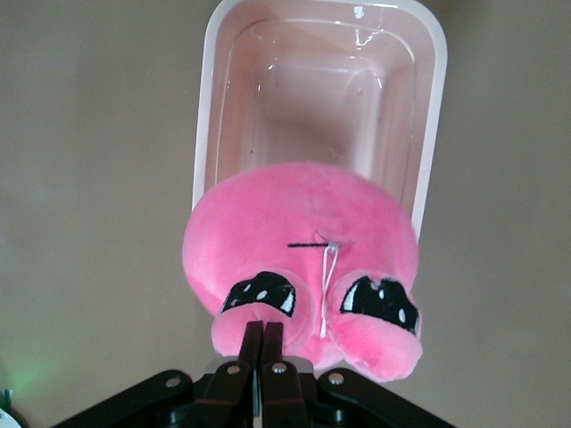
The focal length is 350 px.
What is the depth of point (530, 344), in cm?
51.6
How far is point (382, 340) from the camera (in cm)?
16.1
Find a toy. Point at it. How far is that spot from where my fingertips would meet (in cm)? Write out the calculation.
Where the fingertips would meet: pixel (264, 341), depth ≈ 16.4 cm
Toy: pixel (302, 245), depth ≈ 20.4 cm
Ahead = object depth − fingertip depth = 20.4 − 16.4 = 4.0 cm
Right of the fingertips ≈ 1.9 cm
Down from the fingertips ≈ -4.2 cm
Straight-line distance = √(ahead² + right² + down²) = √(4.0² + 1.9² + (-4.2)²) = 6.1 cm
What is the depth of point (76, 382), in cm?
55.6
